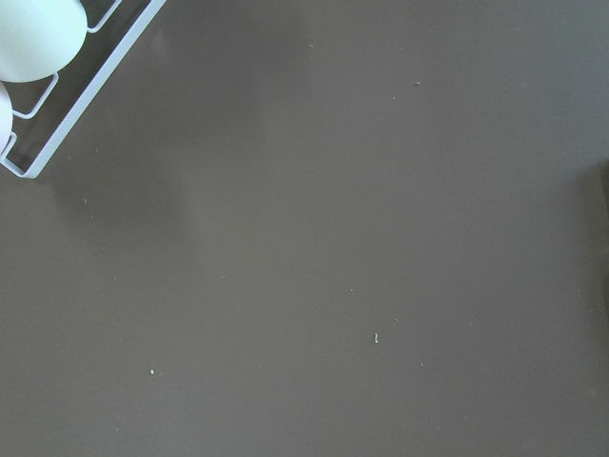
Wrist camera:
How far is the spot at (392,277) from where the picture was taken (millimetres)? Approx. 356 millimetres
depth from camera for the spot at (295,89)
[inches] Approx. 14 inches
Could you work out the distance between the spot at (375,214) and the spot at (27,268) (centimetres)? Approx. 29 centimetres
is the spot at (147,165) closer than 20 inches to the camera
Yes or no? Yes
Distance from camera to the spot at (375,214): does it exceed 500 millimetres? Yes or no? No
